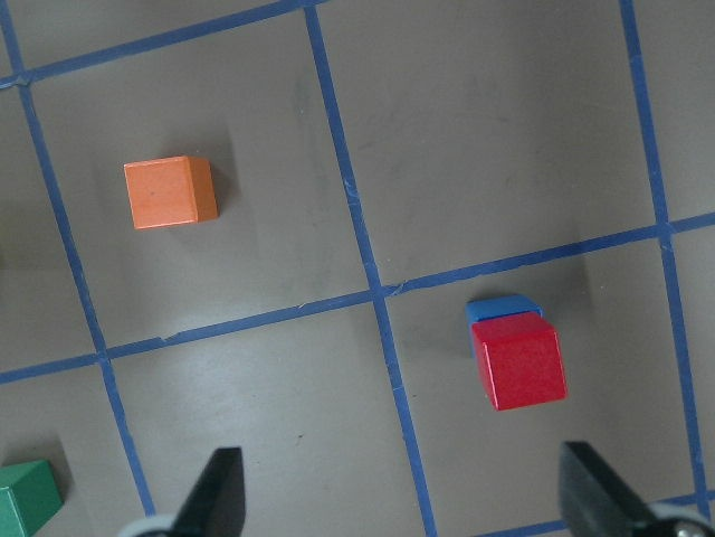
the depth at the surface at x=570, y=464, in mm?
137 millimeters.
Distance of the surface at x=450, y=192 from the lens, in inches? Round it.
17 inches.
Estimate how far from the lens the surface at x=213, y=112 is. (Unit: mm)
419 millimeters.
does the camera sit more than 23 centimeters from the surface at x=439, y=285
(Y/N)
Y.
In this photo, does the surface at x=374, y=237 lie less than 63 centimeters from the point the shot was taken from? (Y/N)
Y.
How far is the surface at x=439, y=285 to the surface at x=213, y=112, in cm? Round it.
23 centimeters.
